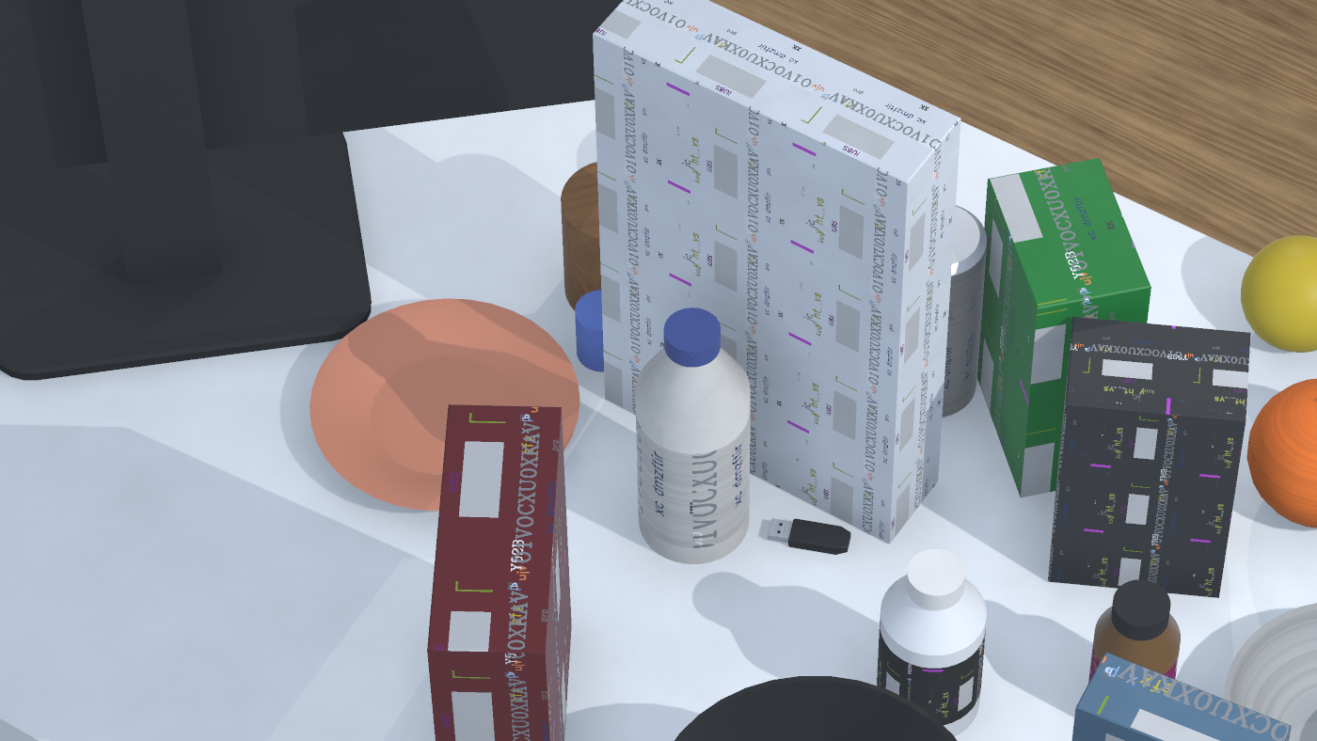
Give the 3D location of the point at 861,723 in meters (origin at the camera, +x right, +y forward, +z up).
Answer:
(0.105, 2.274, -0.183)

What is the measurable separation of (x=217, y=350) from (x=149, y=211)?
89 millimetres

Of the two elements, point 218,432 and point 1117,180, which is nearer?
point 218,432

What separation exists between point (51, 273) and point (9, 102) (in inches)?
5.47

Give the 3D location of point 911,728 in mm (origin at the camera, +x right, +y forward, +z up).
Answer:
(130, 2255, -184)

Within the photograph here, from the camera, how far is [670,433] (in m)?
2.329

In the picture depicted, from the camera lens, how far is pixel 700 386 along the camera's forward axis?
2.315 meters

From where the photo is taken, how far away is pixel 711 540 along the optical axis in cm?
240.2

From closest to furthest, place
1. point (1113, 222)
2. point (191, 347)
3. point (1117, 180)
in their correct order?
1. point (1113, 222)
2. point (191, 347)
3. point (1117, 180)

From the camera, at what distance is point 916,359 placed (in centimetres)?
232.1

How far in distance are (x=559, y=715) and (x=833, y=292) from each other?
0.263 m

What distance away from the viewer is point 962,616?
2.277 m

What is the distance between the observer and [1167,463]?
2310 millimetres

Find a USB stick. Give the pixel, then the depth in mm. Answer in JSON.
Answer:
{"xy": [810, 535], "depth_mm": 2419}

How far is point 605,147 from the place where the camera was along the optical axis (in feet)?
7.596

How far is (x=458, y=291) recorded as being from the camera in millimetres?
2541

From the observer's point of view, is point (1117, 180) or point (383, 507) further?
point (1117, 180)

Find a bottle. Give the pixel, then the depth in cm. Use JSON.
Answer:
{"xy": [934, 638], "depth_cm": 227.6}

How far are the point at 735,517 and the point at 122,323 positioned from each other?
384 mm
